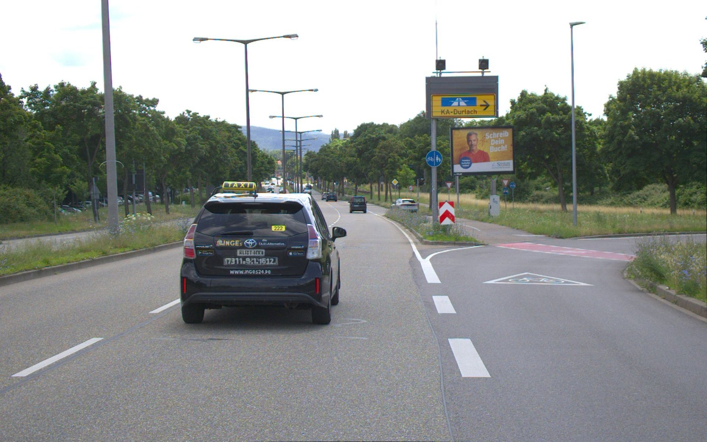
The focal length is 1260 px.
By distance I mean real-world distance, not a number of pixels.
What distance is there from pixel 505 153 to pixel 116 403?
2588 inches

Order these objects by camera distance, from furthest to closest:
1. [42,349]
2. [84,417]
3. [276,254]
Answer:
[276,254]
[42,349]
[84,417]

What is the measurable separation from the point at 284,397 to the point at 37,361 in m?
3.04

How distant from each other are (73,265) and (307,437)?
1792 cm

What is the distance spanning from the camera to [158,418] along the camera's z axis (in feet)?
27.6

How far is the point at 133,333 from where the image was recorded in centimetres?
1357

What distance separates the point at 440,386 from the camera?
9.94 metres

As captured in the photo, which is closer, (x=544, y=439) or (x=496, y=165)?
(x=544, y=439)

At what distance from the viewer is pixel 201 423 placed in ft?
27.1

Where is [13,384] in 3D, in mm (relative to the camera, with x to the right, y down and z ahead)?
(-2672, 1319, 9966)

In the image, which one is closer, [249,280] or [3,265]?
[249,280]

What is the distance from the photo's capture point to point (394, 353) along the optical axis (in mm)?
12087

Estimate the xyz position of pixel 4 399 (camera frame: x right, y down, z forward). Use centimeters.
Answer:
(-251, 132, 912)

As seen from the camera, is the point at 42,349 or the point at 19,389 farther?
the point at 42,349

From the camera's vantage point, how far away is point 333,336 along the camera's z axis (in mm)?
13438

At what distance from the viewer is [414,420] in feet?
28.1

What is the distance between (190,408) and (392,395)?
163 centimetres

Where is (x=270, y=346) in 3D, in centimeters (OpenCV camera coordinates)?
(-80, 128, 1250)

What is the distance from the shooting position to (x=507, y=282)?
2239cm

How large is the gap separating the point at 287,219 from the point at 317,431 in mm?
5725

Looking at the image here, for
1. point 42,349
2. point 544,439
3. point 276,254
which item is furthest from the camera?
point 276,254

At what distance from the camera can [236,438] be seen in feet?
25.6

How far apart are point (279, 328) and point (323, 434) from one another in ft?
20.5
